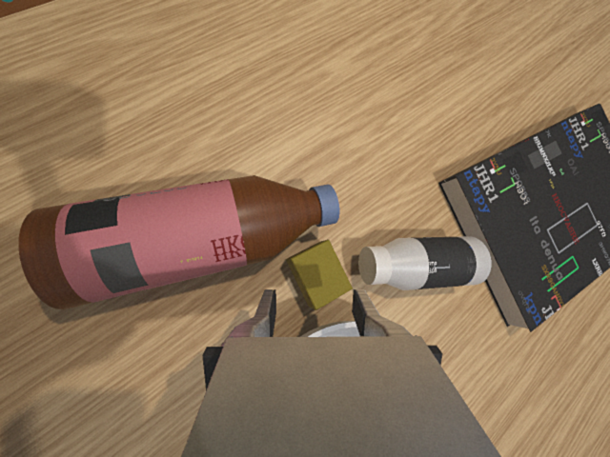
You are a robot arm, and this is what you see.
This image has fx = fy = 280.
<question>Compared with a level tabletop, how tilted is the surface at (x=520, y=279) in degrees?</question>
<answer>0</answer>
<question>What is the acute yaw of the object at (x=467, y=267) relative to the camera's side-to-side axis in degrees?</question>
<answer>2</answer>
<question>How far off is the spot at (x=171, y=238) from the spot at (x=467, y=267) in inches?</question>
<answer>8</answer>
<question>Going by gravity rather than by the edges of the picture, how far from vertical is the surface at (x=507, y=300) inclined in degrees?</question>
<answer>1</answer>
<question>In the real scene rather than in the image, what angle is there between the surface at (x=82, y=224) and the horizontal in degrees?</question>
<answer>22</answer>
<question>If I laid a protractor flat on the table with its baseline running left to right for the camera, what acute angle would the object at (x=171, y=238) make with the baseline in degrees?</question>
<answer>14</answer>
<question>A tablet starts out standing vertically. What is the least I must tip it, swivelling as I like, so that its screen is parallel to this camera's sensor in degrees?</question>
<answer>74</answer>
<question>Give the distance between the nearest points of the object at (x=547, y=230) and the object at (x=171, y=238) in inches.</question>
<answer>5</answer>
